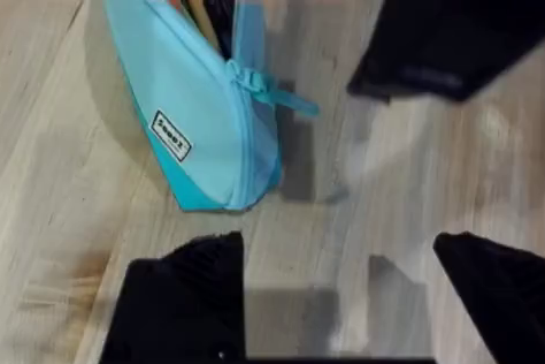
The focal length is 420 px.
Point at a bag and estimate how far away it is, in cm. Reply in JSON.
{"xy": [207, 97], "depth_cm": 23.5}
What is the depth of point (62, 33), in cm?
32.8
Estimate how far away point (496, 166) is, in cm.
32.7
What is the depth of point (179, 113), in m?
0.254
